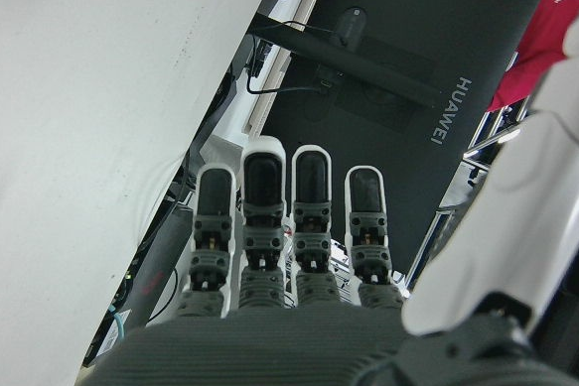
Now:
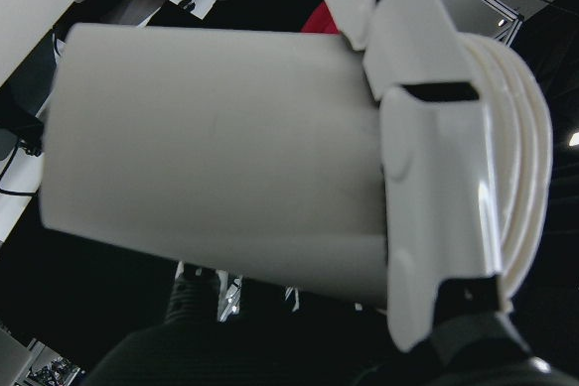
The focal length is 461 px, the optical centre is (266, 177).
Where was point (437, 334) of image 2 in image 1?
on the gripper
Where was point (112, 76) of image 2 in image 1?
out of view
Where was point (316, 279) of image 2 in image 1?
out of view
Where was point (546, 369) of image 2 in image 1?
on the gripper
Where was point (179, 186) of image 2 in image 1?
out of view
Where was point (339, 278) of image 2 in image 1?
out of view
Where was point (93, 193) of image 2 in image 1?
out of view
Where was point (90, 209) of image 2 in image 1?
out of view
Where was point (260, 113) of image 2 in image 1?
out of view
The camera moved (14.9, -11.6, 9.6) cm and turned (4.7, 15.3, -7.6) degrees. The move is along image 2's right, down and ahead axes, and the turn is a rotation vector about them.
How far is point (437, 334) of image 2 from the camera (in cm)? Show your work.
Match in image 1: it moves with the camera, so can't triangulate
Estimated depth ≈ 7.1 cm
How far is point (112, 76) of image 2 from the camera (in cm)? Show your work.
Match in image 1: out of view, so can't triangulate
Estimated depth ≈ 10.9 cm
